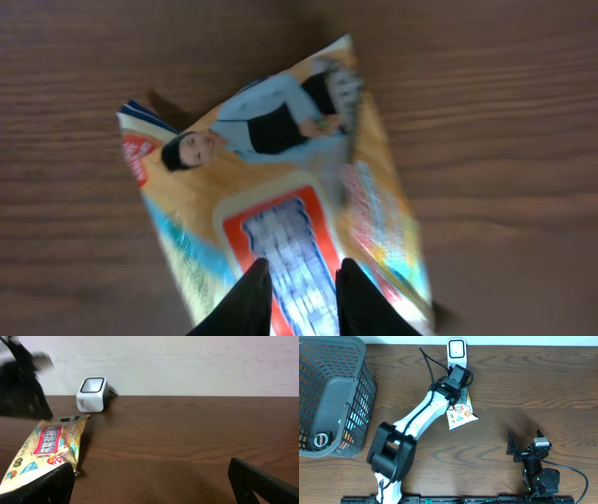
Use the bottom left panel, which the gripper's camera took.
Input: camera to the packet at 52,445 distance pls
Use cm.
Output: 31.0 cm from the camera.
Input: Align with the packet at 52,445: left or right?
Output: Left, judging by the image.
